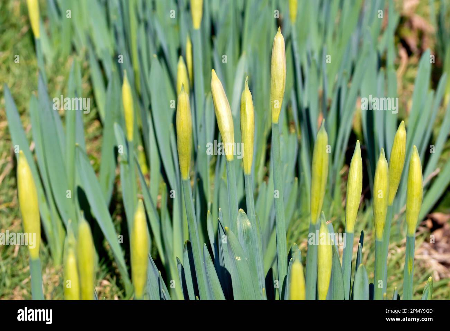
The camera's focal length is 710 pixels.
If you measured the pale yellow bud sheath at x=28, y=203 with a tape, what would you get along its longest side in cm?
5.2 cm.

Say the depth of the pale yellow bud sheath at x=28, y=203. In cm, please.
34.2 cm.

how far between the green flower stalk at x=277, y=153 and the green stem at x=280, y=211
In cm, please.
3.6 cm.

Compute the depth of the green flower stalk at x=277, y=153 in camera coordinates. In cm, please.
38.8 cm.

